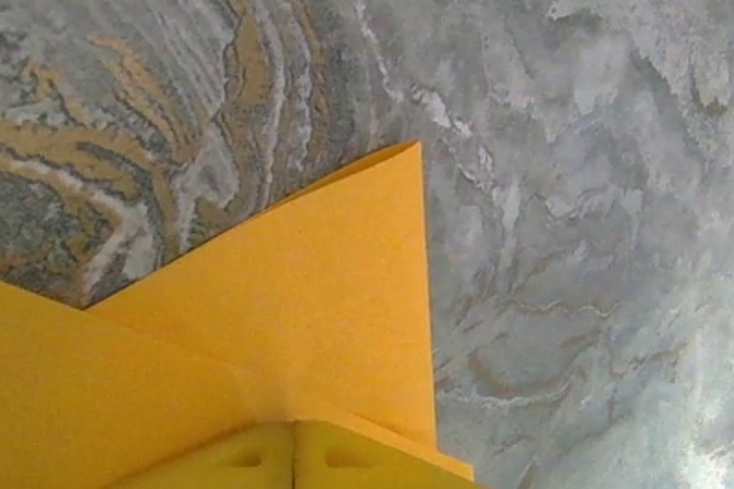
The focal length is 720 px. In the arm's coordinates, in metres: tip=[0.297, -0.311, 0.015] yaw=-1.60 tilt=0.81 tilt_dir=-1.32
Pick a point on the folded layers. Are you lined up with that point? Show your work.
Folded layers: at (306, 284)
Spot straight below the gripper: (277, 457)
Gap right in the image: about 0.002 m
Gap up in the image: about 0.024 m
Image right, in the arm's axes = (cos(yaw), sin(yaw)) = (cos(-1.60), sin(-1.60)) = (-0.029, -1.000)
Image up, in the arm's axes = (-sin(yaw), cos(yaw)) = (1.000, -0.029)
Move = gap right * image right + gap up * image up = 0.002 * (-0.029, -1.000) + 0.024 * (1.000, -0.029) = (0.024, -0.003) m
Target = tip + move = (0.297, -0.311) + (0.024, -0.003) = (0.321, -0.314) m
Length of the move = sqrt(0.024^2 + (-0.003)^2) = 0.024 m
Lined up (within 0.02 m)? 0.024 >= 0.02, so no
